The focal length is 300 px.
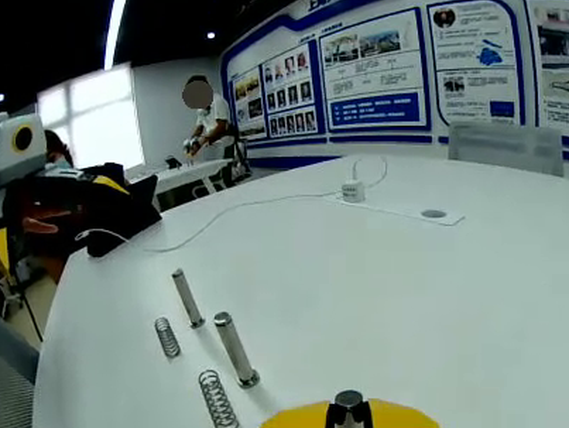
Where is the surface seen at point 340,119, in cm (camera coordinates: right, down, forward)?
(52.2, -95.4, 283.7)

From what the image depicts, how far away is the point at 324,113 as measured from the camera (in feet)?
9.88

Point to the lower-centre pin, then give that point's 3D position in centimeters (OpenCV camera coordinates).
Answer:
(349, 407), at (2.3, 7.5, 9.7)

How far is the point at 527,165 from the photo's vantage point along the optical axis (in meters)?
0.75

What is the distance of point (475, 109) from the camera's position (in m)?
1.71

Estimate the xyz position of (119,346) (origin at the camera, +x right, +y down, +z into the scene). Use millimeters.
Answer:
(-180, 124, 254)

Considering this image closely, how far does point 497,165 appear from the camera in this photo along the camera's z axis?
30.56 inches

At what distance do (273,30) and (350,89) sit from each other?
5.132 ft

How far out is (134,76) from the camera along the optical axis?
390.4 centimetres

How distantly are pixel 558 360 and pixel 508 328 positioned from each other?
52 mm

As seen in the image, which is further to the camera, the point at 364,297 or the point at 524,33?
the point at 524,33

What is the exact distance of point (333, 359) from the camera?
192 millimetres

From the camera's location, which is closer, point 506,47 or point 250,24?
point 506,47

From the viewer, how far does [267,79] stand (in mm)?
3648

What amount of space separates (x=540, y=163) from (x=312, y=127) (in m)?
2.68

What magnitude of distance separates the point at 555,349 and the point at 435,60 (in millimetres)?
2305

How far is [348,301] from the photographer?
25.8 cm

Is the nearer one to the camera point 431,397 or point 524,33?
point 431,397
